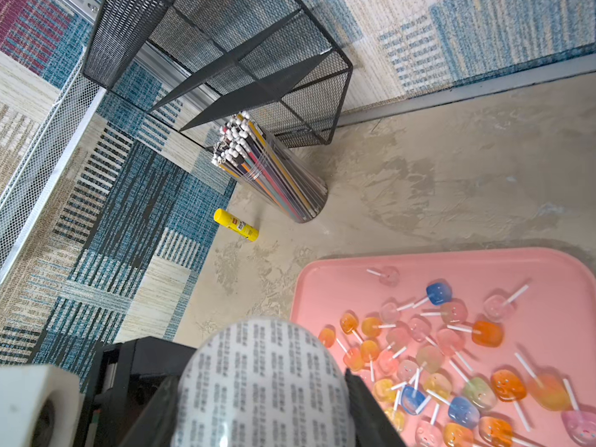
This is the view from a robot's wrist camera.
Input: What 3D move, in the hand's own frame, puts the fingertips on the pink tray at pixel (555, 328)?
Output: right: 243 mm; down: 83 mm; forward: 119 mm
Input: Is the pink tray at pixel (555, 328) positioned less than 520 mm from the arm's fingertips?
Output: yes
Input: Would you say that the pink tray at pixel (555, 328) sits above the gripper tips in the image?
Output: yes
